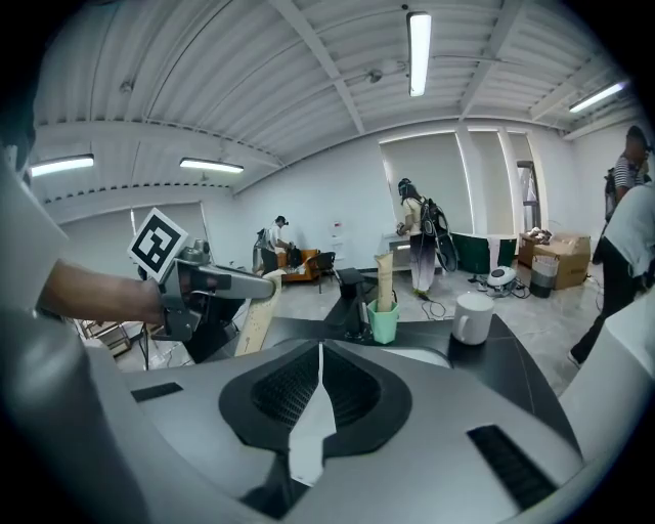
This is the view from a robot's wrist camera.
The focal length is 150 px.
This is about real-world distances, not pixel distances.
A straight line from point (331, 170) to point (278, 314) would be 2.86 m long.
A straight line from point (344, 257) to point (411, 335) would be 2.62 m long.
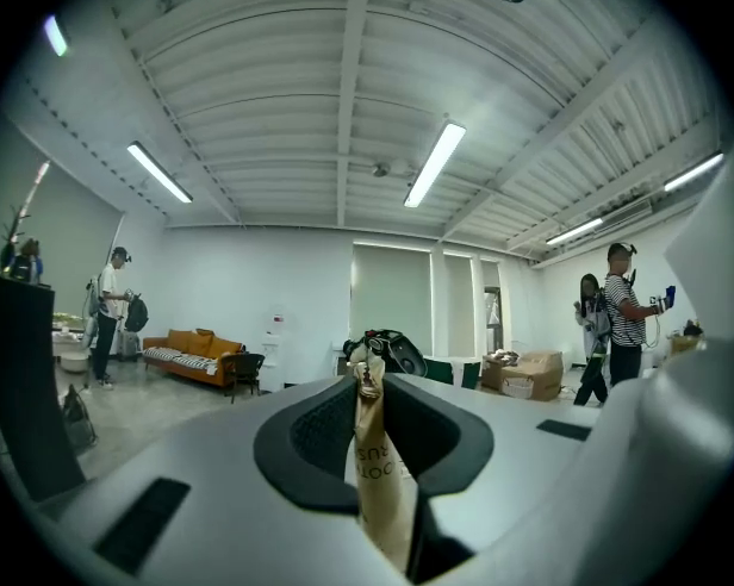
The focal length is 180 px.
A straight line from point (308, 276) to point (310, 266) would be 0.19 m long.
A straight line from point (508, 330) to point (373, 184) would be 3.94 m long.
